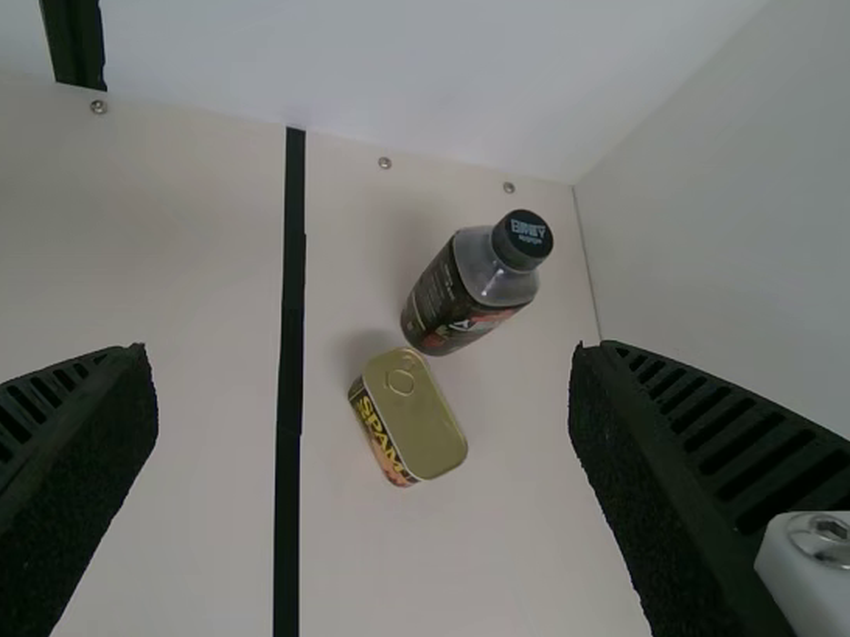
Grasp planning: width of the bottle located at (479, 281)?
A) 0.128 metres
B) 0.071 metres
B)
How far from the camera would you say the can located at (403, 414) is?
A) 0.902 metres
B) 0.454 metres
B)
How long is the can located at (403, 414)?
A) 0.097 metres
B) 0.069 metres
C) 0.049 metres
A)
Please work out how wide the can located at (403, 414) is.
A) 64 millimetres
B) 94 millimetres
A)
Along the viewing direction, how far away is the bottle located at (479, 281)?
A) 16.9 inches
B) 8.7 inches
A)
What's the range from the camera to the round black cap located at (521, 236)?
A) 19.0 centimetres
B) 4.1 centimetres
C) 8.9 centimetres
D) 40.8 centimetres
D)
